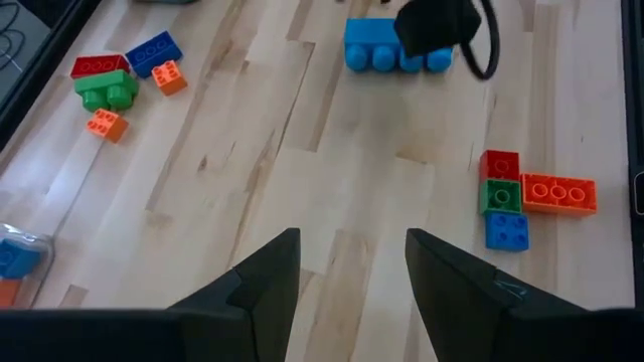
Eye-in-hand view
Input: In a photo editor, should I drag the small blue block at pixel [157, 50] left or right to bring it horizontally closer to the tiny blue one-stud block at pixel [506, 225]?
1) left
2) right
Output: 2) right
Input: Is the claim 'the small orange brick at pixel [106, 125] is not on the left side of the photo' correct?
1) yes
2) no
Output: 2) no
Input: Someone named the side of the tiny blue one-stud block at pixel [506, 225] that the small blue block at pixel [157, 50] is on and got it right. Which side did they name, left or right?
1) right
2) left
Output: 2) left
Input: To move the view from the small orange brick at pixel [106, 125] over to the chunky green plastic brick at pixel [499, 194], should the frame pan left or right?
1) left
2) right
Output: 2) right
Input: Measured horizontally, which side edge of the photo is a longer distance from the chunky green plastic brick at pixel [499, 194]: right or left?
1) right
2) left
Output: 2) left
